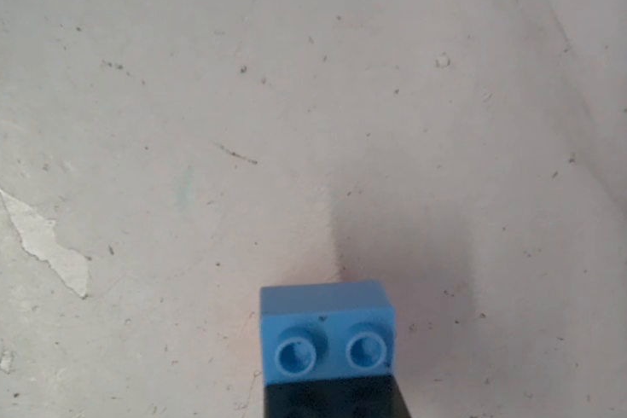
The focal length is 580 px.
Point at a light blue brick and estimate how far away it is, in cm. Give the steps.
Pixel: (324, 327)
Opposite edges: (261, 336), (394, 328)
Apparent size = √((394 − 261)² + (336 − 328)²) = 133 px
Physical size ≈ 3.1 cm
Depth = focal length × physical size / apparent size = 580 × 3.1 / 133 = 13.5 cm
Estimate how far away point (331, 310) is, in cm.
13.3
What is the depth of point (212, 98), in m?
0.168
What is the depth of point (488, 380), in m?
0.209
